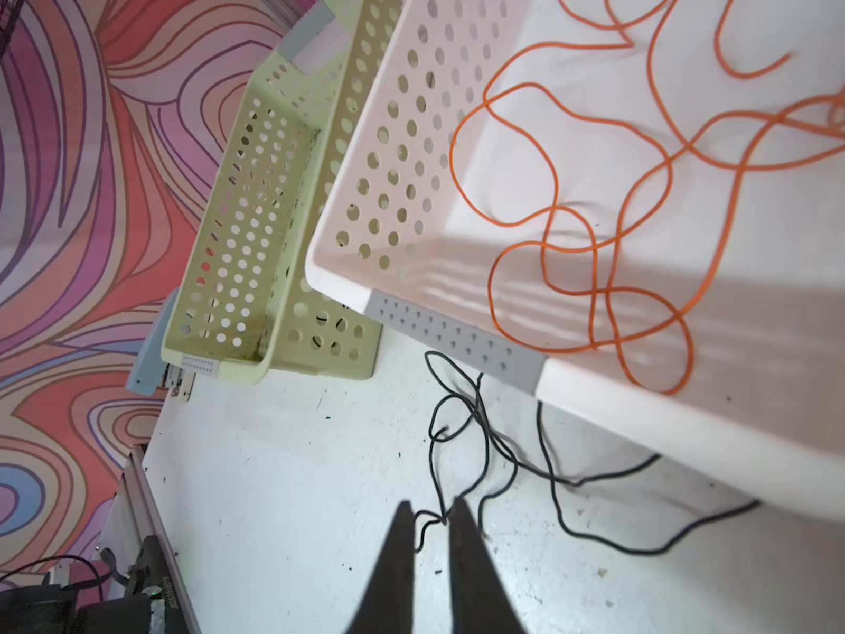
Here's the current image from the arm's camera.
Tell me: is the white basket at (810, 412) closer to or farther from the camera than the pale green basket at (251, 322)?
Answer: Closer
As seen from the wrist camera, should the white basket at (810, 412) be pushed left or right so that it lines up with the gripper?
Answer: Left
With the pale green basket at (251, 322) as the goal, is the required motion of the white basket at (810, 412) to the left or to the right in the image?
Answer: Left
